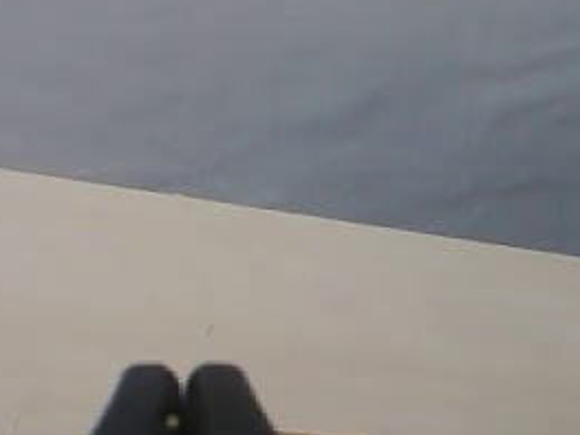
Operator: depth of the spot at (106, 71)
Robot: Depth: 83.6 centimeters.
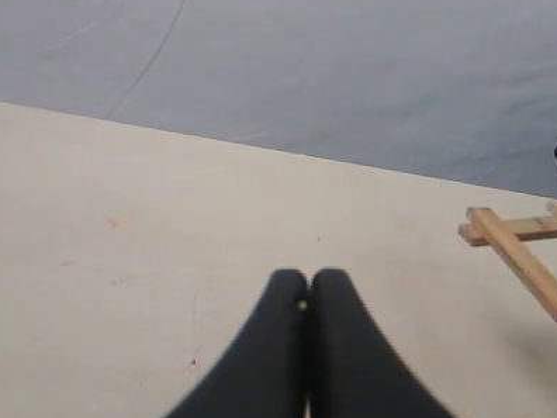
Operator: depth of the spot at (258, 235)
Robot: Depth: 56.7 centimeters.
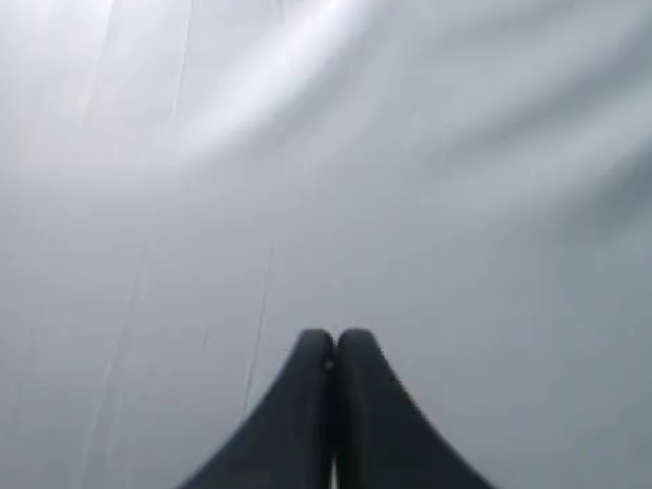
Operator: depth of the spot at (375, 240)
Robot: Depth: 38.8 centimeters.
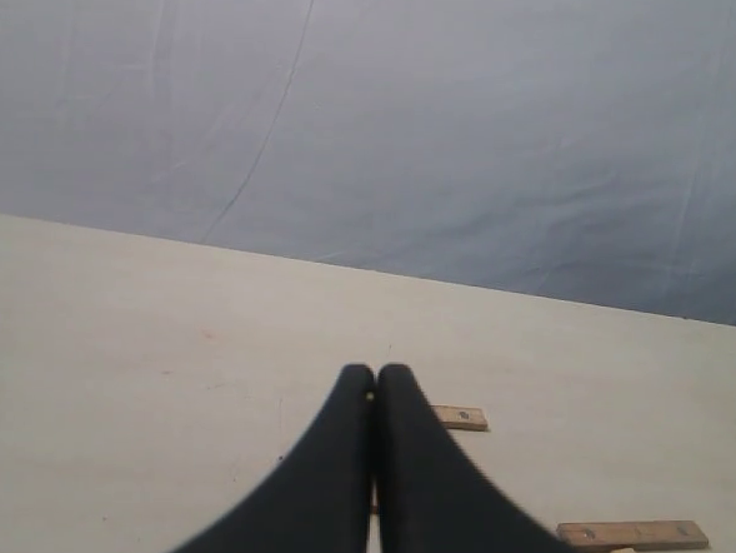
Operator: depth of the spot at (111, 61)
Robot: Depth: 73.6 centimeters.
